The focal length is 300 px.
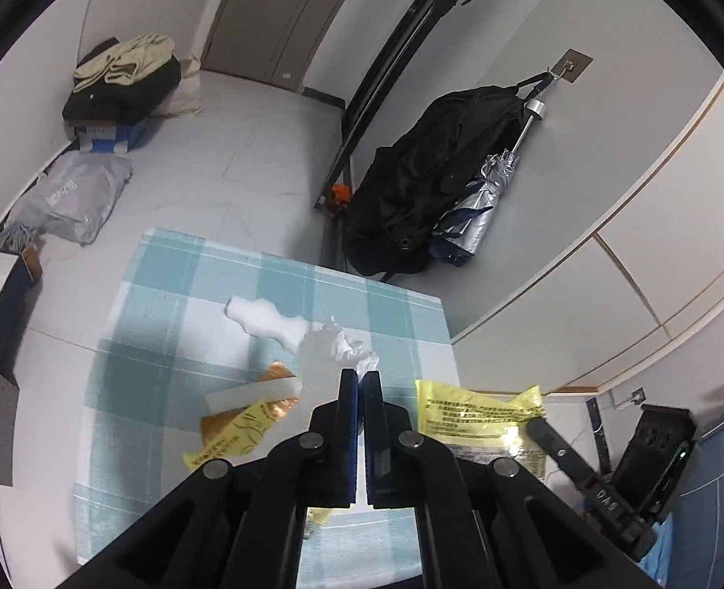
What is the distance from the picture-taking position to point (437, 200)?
48.2 cm

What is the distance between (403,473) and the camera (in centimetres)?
6.7

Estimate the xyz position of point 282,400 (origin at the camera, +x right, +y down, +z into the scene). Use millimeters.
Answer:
(-75, 100, 269)

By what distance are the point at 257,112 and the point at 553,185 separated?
1650 millimetres

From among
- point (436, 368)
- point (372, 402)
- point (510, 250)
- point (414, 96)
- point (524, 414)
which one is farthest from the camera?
point (414, 96)

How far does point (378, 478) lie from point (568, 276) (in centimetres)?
46.2

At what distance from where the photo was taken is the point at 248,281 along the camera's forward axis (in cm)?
33.0

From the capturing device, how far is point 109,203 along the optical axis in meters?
0.651

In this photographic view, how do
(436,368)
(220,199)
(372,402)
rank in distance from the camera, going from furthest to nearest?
(220,199)
(436,368)
(372,402)

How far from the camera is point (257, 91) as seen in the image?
5.389 feet

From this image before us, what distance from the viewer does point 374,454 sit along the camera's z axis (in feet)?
0.238

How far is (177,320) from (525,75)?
0.701 m

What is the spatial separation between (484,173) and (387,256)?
22.8 cm

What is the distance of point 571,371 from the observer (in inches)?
32.16

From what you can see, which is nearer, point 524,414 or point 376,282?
point 524,414

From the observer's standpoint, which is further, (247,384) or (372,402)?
(247,384)

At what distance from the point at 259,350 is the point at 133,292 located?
0.497 feet

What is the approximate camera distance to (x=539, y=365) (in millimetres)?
712

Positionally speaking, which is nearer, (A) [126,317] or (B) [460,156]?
(A) [126,317]

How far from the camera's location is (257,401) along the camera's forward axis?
25.2cm

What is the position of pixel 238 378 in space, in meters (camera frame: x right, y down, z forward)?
(-0.118, 0.080, 0.265)

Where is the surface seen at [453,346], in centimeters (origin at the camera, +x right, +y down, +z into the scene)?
(17.2, 9.6, 54.7)

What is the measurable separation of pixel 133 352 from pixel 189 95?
1.391 metres
